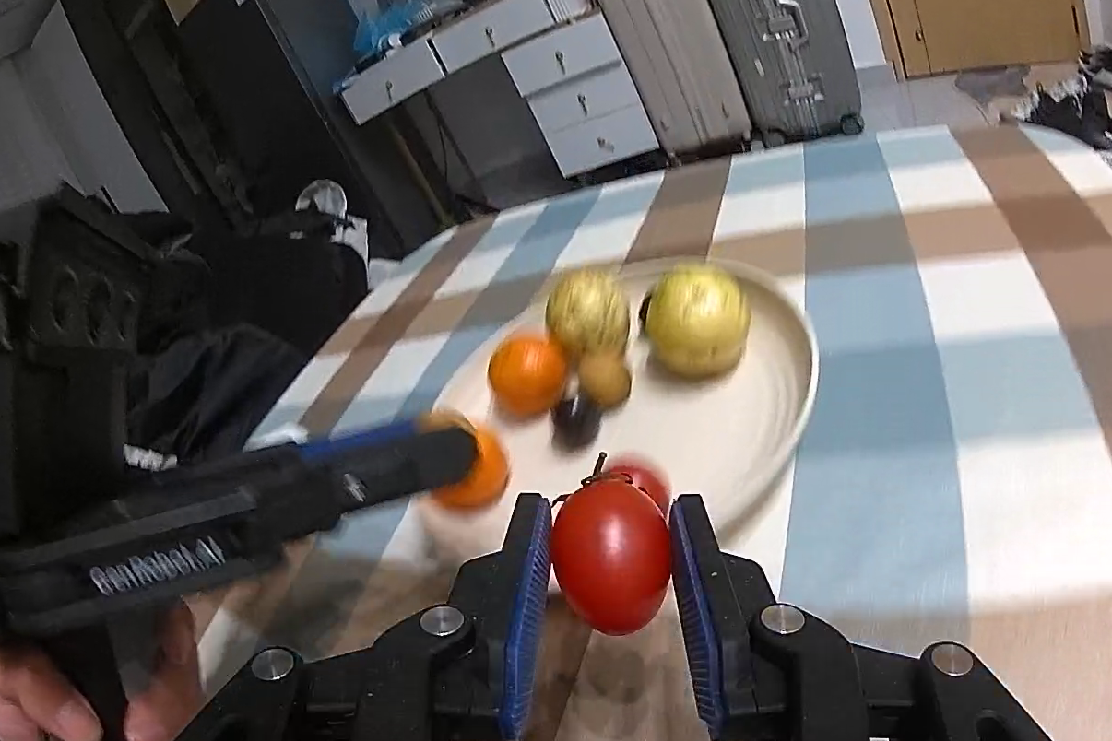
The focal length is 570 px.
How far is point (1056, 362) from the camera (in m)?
0.20
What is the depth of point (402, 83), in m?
1.85
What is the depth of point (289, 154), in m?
2.06
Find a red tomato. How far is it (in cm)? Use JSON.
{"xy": [609, 535], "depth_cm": 11.4}
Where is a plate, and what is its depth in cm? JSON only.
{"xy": [721, 439], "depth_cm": 24.7}
